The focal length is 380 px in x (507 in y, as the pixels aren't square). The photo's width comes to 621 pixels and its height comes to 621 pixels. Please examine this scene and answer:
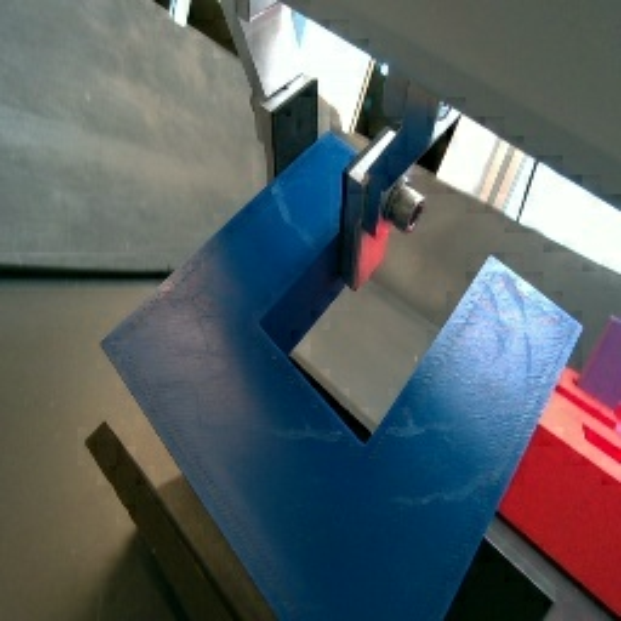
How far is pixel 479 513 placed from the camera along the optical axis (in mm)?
129

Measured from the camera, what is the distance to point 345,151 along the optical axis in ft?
0.69

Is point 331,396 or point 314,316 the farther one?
point 314,316

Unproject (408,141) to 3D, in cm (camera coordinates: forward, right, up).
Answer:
(16.0, 4.5, 5.4)

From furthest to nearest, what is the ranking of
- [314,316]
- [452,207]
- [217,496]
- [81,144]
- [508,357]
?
1. [452,207]
2. [81,144]
3. [314,316]
4. [508,357]
5. [217,496]

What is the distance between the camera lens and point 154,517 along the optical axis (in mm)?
98

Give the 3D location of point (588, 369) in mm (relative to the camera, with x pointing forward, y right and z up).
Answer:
(342, 260, -41)

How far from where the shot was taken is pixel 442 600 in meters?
0.12

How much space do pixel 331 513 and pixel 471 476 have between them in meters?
0.05

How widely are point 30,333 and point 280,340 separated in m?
0.13

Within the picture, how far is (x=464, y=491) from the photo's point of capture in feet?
0.43

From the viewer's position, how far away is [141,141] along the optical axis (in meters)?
0.31

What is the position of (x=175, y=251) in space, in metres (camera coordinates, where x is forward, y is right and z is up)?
(0.306, -0.104, 0.036)

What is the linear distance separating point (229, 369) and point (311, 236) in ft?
0.21

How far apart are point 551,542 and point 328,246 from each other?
18.8 cm

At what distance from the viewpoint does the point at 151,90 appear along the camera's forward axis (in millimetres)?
329

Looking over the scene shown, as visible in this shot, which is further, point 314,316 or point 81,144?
point 81,144

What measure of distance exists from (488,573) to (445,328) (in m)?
0.07

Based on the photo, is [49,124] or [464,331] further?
[49,124]

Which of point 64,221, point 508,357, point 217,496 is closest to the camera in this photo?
point 217,496

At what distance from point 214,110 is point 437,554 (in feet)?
1.22

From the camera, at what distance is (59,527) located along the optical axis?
0.12 metres

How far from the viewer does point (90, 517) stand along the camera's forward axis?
0.429 ft
